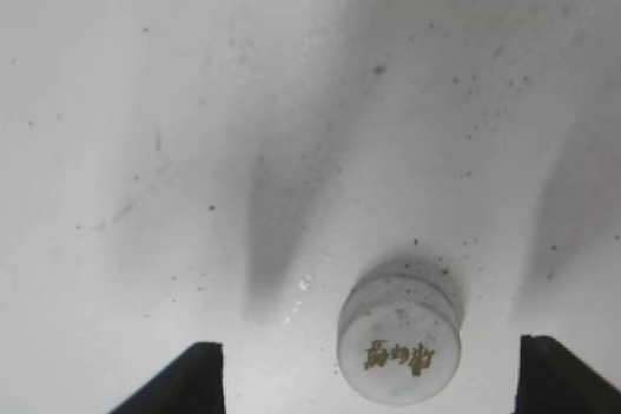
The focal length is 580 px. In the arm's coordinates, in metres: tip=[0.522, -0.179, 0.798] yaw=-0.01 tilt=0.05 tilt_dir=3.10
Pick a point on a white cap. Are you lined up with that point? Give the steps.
White cap: pixel (398, 342)
Where the gripper would land: (375, 355)
Gap right in the picture ≈ 0.005 m
Gap up in the picture ≈ 0.003 m
Picture right, in the arm's axes = (cos(yaw), sin(yaw)) = (cos(-0.01), sin(-0.01)) = (1.000, -0.010)
Picture up, in the arm's axes = (-sin(yaw), cos(yaw)) = (0.010, 1.000)
Move = gap right × picture right + gap up × picture up = 0.005 × (1.000, -0.010) + 0.003 × (0.010, 1.000) = (0.005, 0.003) m
Goal = tip + move = (0.522, -0.179) + (0.005, 0.003) = (0.527, -0.176) m
Length of the move = √(0.005² + 0.003²) = 0.006 m
Lined up (within 0.02 m)? 0.006 < 0.02, so yes
